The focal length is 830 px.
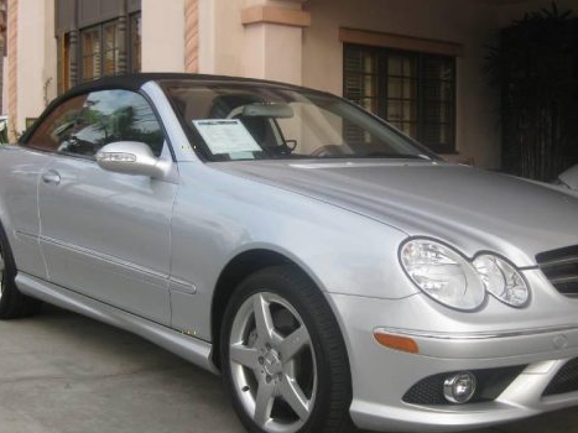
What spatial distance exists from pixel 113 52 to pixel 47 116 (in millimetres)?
8127

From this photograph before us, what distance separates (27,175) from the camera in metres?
4.89

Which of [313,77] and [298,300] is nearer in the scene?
[298,300]

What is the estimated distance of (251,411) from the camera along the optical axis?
3.24 m

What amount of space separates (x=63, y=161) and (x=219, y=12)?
5.33 metres

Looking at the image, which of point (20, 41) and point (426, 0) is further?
point (20, 41)

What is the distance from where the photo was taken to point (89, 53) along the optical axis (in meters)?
14.1

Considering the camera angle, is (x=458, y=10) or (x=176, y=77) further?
(x=458, y=10)

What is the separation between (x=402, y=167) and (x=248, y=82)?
3.66ft

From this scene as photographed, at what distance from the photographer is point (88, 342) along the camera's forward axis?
4836 mm

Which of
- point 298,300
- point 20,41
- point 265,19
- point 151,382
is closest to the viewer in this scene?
point 298,300

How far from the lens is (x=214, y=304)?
3.40m

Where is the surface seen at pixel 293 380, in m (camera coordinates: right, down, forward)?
(0.02, 0.60, 3.06)

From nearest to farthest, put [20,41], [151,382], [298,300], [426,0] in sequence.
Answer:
1. [298,300]
2. [151,382]
3. [426,0]
4. [20,41]

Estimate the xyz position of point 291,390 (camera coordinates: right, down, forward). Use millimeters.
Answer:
(10, 631, 3046)

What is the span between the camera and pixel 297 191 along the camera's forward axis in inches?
127

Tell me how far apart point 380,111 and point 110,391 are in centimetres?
831

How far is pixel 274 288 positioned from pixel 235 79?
181 cm

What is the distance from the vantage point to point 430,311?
8.77ft

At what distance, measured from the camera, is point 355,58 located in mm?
11208

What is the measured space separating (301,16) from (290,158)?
6.02 meters

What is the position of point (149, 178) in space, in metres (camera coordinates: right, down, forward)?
(-0.63, -0.17, 3.81)

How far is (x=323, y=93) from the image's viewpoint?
489 cm
